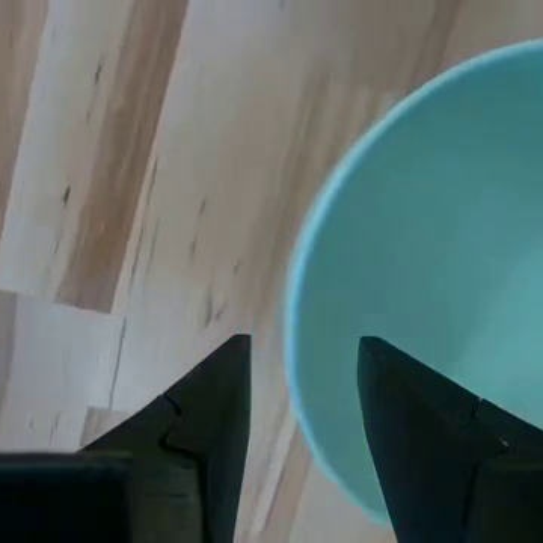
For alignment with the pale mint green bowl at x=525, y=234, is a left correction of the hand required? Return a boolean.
false
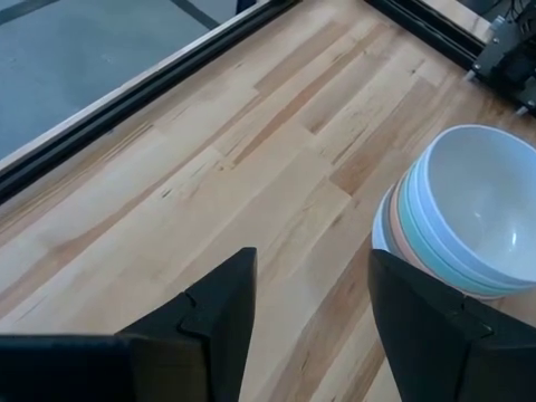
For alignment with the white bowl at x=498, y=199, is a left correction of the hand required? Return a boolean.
false
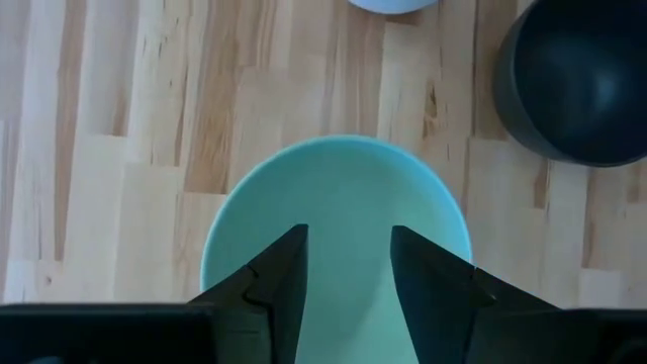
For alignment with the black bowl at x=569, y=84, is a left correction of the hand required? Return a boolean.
false
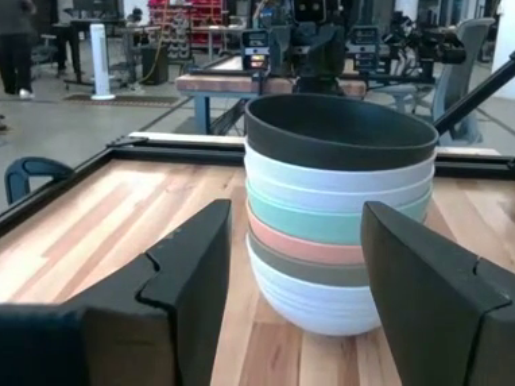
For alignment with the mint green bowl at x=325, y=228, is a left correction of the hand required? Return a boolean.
false
